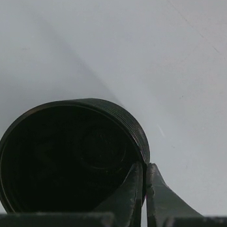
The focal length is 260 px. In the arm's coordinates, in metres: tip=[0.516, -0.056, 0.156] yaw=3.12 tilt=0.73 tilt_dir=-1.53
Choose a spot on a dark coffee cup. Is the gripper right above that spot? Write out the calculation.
Dark coffee cup: at (68, 156)
Where the gripper would land: (152, 135)
Offset right in the image ≈ -0.070 m
Offset up in the image ≈ -0.009 m
Image right, in the arm's axes = (cos(yaw), sin(yaw)) = (cos(3.12), sin(3.12)) = (-1.000, 0.022)
Image up, in the arm's axes = (-sin(yaw), cos(yaw)) = (-0.022, -1.000)
Move = offset right · image right + offset up · image up = -0.070 · (-1.000, 0.022) + (-0.009) · (-0.022, -1.000) = (0.070, 0.007) m
New position = tip + move = (0.516, -0.056) + (0.070, 0.007) = (0.586, -0.049) m
Length of the move = √(0.070² + 0.007²) = 0.070 m
Lined up (within 0.02 m)? 0.070 ≥ 0.02, so no
